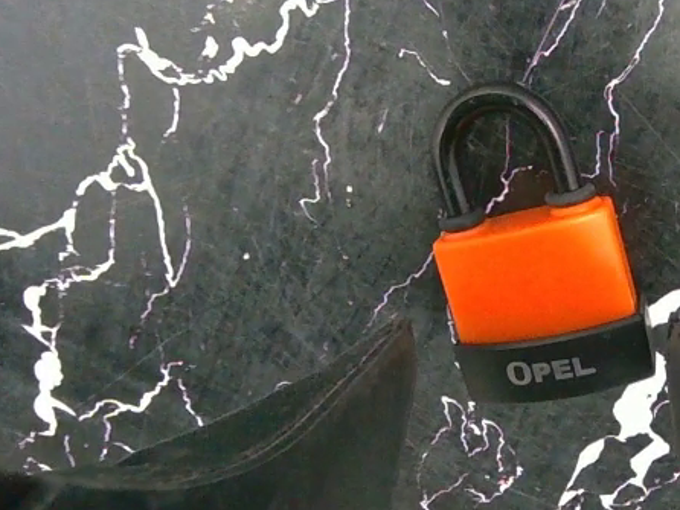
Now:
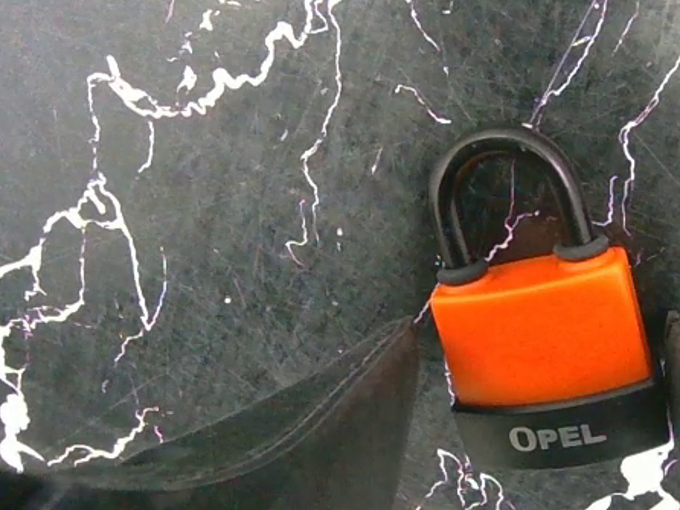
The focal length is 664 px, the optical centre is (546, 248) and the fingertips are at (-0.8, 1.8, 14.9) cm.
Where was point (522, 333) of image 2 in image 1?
[518, 273]
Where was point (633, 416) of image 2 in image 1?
[620, 349]
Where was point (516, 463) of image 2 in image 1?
[514, 396]
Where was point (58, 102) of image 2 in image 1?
[91, 72]
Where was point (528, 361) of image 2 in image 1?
[522, 299]
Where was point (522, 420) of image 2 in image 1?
[518, 355]
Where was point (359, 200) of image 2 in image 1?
[367, 158]
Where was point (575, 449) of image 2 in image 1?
[567, 381]
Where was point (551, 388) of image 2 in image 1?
[544, 324]
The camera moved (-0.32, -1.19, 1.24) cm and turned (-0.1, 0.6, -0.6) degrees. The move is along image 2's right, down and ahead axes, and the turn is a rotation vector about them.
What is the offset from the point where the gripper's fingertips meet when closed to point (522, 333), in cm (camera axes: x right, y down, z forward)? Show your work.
Same point in image 1: (518, 273)
Lens distortion: small
Corrected for the turn = (518, 273) rotated by (0.1, -0.6, 0.6) degrees = (511, 272)
Disparity in y = 272 − 333 = -61 px
Pixels from centre = 272 − 248 = 24 px
Depth = (focal length × move down − pixels from centre × move ahead) ÷ disparity = (664 × (-1.19) − 24 × 1.24) ÷ (-61) = (-790.16 − 29.76) ÷ (-61) = -819.92 ÷ (-61) = 13.4 cm
Right of the camera = (x − centre x) × depth ÷ focal length = (522 − 546) × 13.4 ÷ 664 = -0.5 cm
Down from the camera = (y − centre y) × depth ÷ focal length = (333 − 248) × 13.4 ÷ 664 = 1.7 cm
Offset = (right, down, depth) − fingertips = (-0.5, 1.7, 13.4) − (-0.8, 1.8, 14.9) = (0.3, -0.1, -1.5) cm
Is that point where the fingertips would close? maybe
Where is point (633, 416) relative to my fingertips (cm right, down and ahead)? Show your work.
Same point in image 1: (620, 349)
Lens distortion: small
Corrected for the turn = (620, 349) rotated by (0.1, -0.6, 0.6) degrees = (612, 348)
Disparity in y = 348 − 416 = -68 px
Pixels from centre = 348 − 248 = 100 px
Depth = (focal length × move down − pixels from centre × move ahead) ÷ disparity = (664 × (-1.19) − 100 × 1.24) ÷ (-68) = (-790.16 − 124) ÷ (-68) = -914.16 ÷ (-68) = 13.4 cm
Right of the camera = (x − centre x) × depth ÷ focal length = (633 − 546) × 13.4 ÷ 664 = 1.8 cm
Down from the camera = (y − centre y) × depth ÷ focal length = (416 − 248) × 13.4 ÷ 664 = 3.4 cm
Offset = (right, down, depth) − fingertips = (1.8, 3.4, 13.4) − (-0.8, 1.8, 14.9) = (2.6, 1.6, -1.5) cm
Is that point where the fingertips would close? maybe
